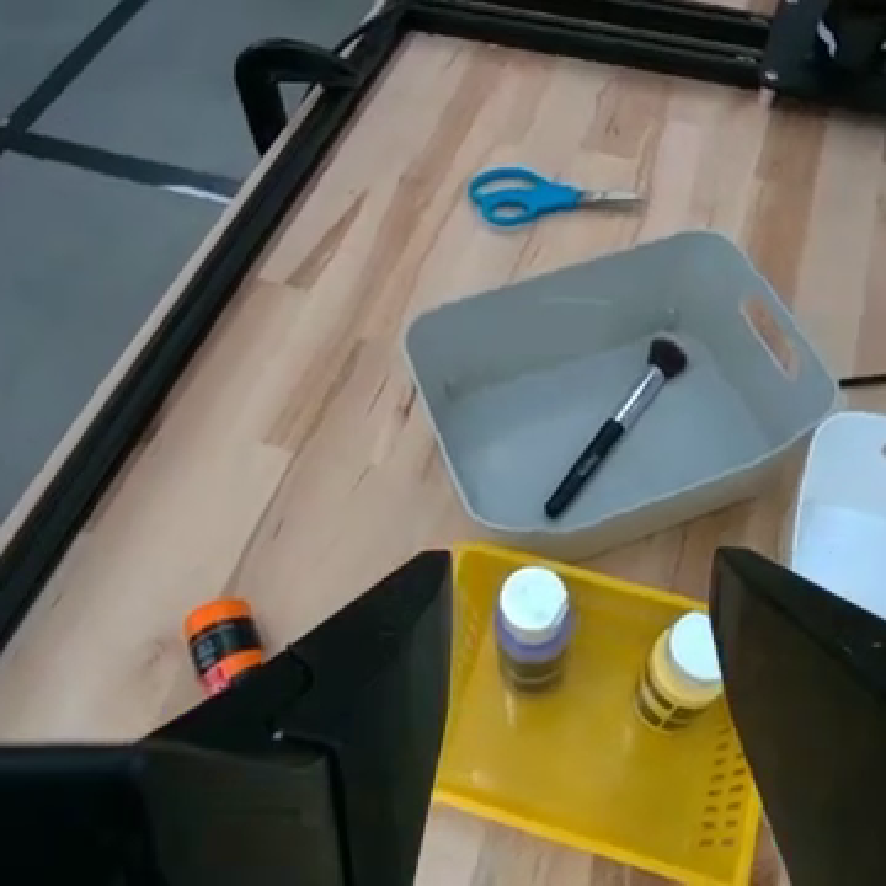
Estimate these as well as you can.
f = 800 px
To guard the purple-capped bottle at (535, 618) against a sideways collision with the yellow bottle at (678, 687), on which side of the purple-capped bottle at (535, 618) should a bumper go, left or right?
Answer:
Right
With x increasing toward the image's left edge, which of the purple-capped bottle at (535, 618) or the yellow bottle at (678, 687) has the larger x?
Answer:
The purple-capped bottle
